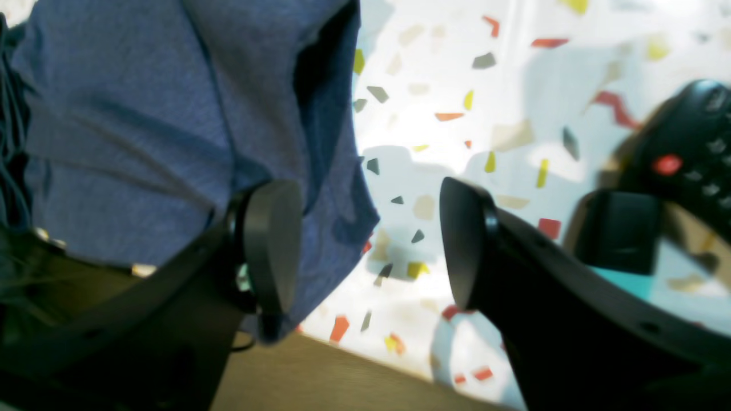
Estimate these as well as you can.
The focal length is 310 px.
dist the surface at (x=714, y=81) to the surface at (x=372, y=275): 16.9 cm
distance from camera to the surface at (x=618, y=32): 13.1 cm
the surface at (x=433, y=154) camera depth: 15.8 cm
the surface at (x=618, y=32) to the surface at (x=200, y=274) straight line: 18.0 cm
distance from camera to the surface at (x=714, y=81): 11.9 cm
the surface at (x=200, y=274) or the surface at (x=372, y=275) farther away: the surface at (x=372, y=275)
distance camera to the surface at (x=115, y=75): 21.1 cm
